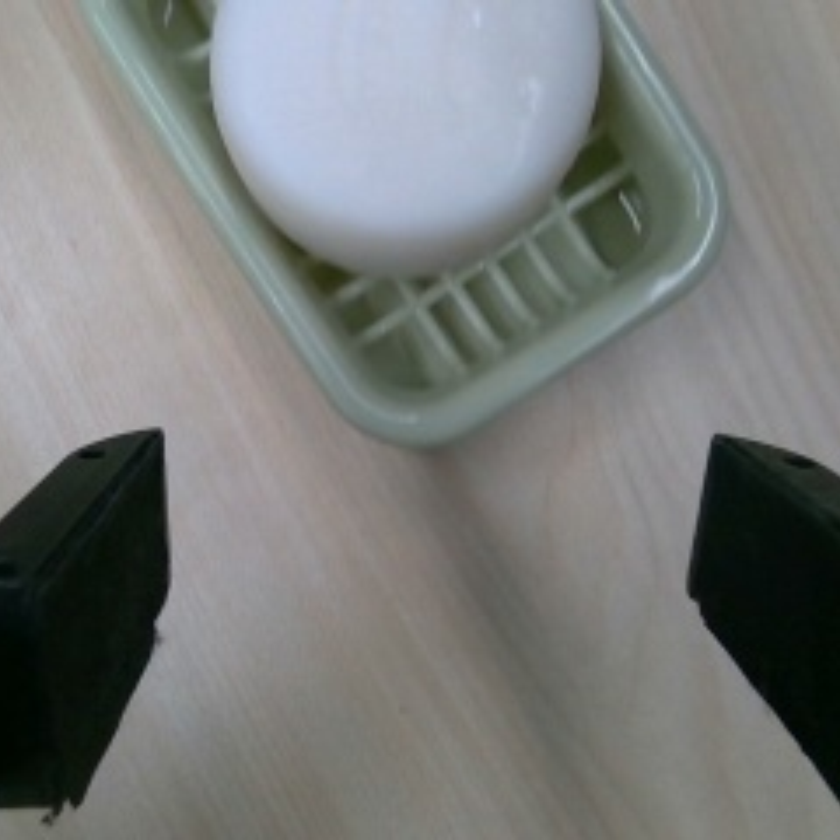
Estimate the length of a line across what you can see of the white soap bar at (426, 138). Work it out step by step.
Physical size ≈ 5.7 cm
Opposite edges: (225, 138), (582, 138)
Size in the image = 582 - 225 = 357 px
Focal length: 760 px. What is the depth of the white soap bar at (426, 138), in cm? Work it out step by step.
Distance from the camera = focal length · physical size / size in the image = 760 · 5.7 / 357 = 12.1 cm
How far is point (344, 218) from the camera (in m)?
0.121
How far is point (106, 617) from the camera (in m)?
0.077
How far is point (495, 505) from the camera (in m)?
0.173
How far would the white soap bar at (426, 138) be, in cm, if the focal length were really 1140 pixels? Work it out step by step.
Distance from the camera = focal length · physical size / size in the image = 1140 · 5.7 / 357 = 18.2 cm
